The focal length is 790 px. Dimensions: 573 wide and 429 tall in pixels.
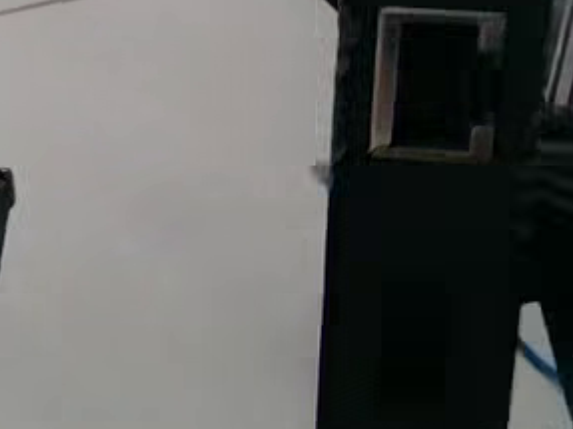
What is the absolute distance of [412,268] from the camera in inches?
3.79

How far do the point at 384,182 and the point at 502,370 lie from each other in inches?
1.00

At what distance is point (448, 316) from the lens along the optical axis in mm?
96

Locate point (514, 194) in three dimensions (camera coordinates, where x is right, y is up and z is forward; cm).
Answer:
(2.6, 0.3, 9.5)

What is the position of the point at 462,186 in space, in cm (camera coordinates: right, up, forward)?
(2.0, 0.3, 9.5)

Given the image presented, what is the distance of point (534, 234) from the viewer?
9.6cm

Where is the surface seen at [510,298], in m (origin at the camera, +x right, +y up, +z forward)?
(0.025, -0.009, 0.095)

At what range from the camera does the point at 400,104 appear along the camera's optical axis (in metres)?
0.097

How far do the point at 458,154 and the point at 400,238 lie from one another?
0.012m

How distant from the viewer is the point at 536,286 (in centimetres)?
10.0

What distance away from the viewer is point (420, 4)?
0.094 meters

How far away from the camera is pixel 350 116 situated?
0.322ft

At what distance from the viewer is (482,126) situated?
3.74 inches

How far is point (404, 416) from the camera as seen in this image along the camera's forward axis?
0.322 ft
